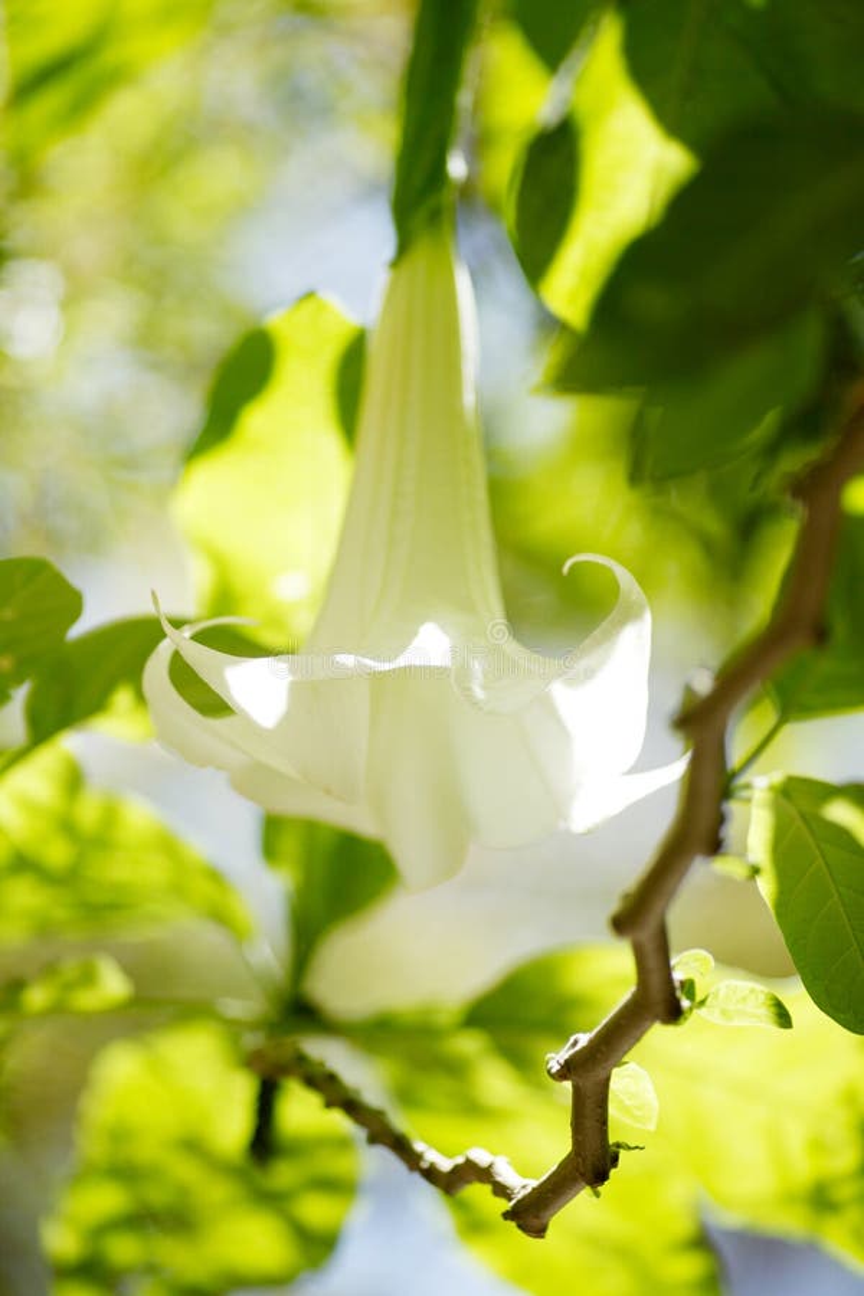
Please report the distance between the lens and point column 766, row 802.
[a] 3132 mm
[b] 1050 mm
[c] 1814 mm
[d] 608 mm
d
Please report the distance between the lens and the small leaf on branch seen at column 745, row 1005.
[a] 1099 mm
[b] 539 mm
b
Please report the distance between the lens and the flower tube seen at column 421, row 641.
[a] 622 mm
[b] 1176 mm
a
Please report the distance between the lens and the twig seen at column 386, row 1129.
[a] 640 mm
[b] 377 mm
a
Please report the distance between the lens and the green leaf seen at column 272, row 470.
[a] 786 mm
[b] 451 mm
a
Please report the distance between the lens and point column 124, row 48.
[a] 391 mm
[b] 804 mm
b
